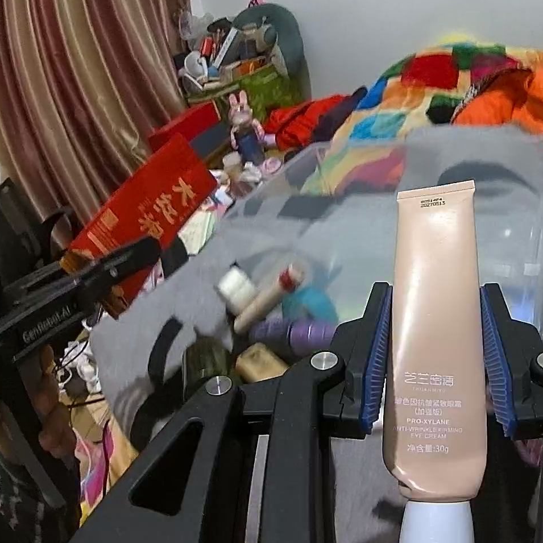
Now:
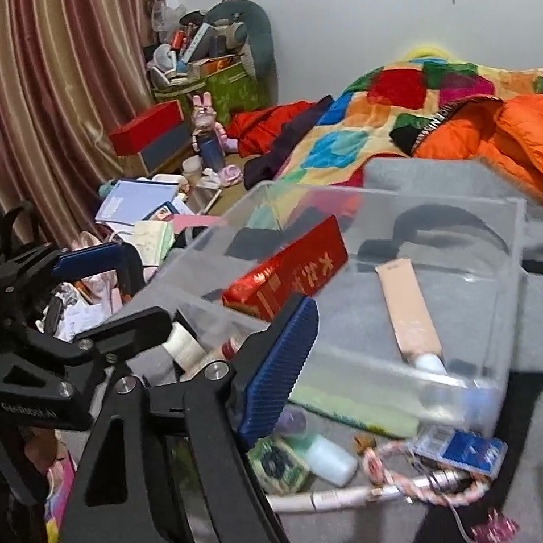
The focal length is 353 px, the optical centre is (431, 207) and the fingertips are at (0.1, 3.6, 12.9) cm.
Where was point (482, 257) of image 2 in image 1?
[520, 201]
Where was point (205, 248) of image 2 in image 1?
[257, 213]
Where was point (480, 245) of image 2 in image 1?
[517, 192]
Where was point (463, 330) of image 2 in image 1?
[506, 259]
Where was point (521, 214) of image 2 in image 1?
out of view
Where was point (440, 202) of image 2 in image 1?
[479, 158]
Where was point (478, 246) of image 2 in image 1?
[516, 194]
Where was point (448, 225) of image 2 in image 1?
[487, 180]
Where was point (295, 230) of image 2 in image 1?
[344, 196]
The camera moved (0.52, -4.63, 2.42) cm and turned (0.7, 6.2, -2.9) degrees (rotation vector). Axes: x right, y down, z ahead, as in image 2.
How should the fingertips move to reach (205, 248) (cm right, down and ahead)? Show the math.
Match in image 1: (257, 213)
Lens distortion: too large to triangulate
Estimated depth ≈ 25.5 cm
Right of the camera ≈ -19.3 cm
Down from the camera ≈ 3.5 cm
Offset = (right, down, depth) - fingertips = (-19.3, 3.5, 25.5) - (0.1, 3.6, 12.9) = (-19.4, -0.1, 12.6) cm
If I closed now, would that point be between the fingertips? no
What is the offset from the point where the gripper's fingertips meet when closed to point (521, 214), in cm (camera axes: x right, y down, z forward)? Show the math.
Match in image 1: out of view, so can't triangulate
Estimated depth ≈ 25.1 cm
Right of the camera = (x - centre x) · depth / focal length = (521 - 431) · 25.1 / 353 = 6.4 cm
Down from the camera = (y - centre y) · depth / focal length = (214 - 207) · 25.1 / 353 = 0.5 cm
Offset = (right, down, depth) - fingertips = (6.4, 0.5, 25.1) - (0.1, 3.6, 12.9) = (6.3, -3.1, 12.2) cm
If I closed now, would that point be between the fingertips? no
